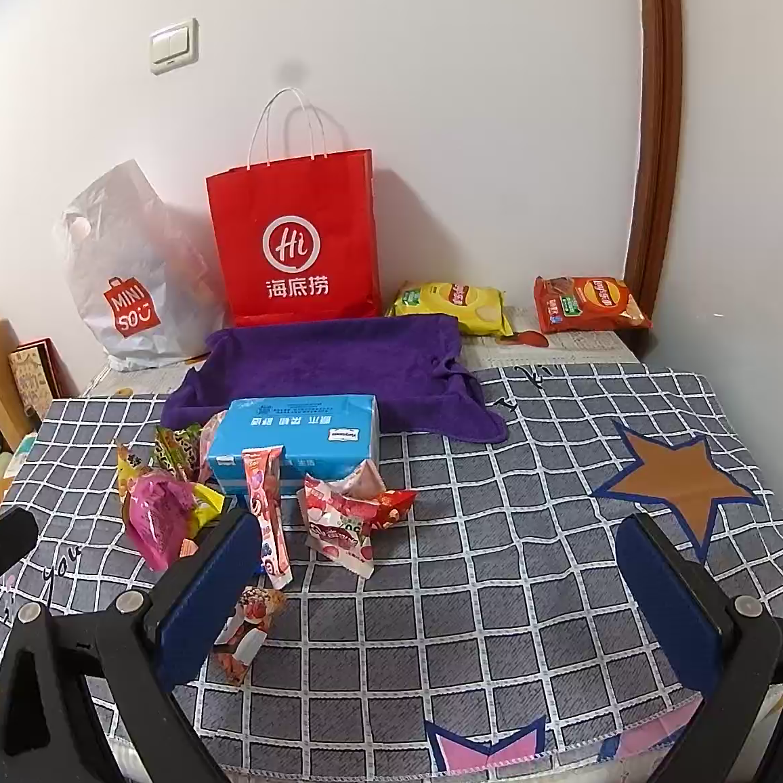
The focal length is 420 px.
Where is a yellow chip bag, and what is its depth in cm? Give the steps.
Location: (477, 307)
Opposite edges: (396, 300), (504, 314)
Size in pixels = sqrt((504 - 396)^2 + (314 - 300)^2) = 109 px
Physical size ≈ 16.6 cm
Depth = focal length * physical size / size in pixels = 420 * 16.6 / 109 = 64.0 cm
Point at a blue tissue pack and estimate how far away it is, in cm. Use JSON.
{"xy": [323, 433], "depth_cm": 35.7}
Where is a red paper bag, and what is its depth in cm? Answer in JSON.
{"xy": [293, 225], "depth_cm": 51.4}
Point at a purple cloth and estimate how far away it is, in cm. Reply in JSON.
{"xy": [402, 360], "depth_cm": 55.6}
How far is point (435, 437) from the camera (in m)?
0.439
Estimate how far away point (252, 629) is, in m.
0.230
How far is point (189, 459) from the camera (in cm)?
37.8
